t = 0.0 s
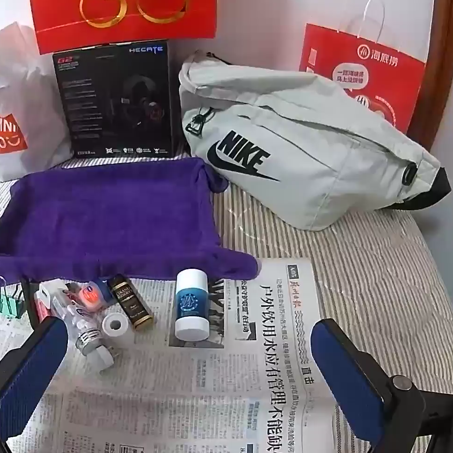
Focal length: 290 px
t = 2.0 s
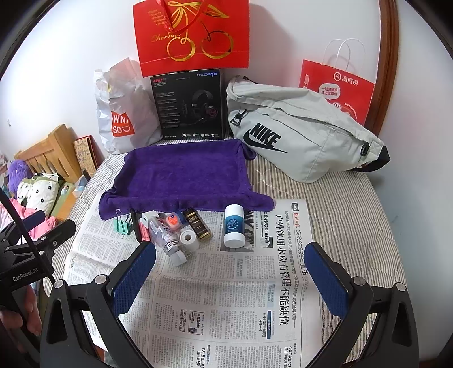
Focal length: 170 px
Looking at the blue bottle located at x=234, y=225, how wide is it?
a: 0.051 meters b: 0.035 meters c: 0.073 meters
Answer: b
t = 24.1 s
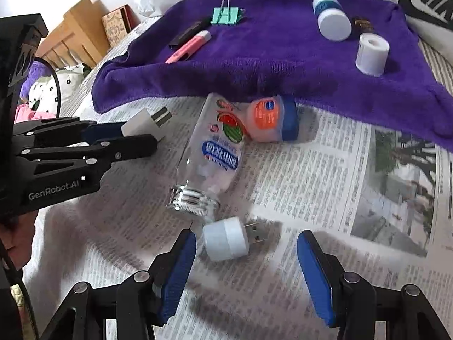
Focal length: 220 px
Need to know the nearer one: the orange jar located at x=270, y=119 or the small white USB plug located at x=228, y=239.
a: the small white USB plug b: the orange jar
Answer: a
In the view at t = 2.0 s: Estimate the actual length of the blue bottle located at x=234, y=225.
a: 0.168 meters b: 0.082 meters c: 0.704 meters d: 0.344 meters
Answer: b
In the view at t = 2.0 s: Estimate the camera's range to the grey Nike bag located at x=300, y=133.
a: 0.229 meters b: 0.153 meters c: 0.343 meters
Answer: c
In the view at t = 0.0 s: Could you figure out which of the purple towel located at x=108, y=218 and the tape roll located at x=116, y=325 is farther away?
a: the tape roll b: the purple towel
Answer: b
